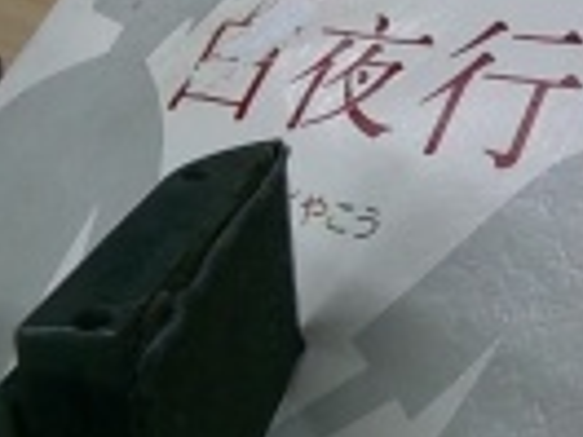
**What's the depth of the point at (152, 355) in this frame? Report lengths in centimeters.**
7.0 cm.

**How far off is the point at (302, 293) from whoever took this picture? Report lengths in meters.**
0.099 m.

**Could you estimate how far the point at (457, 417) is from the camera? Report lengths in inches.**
3.3 in.

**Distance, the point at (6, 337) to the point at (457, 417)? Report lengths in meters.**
0.057 m.

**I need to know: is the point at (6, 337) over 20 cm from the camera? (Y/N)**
N.

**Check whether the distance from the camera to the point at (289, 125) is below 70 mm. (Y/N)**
N.

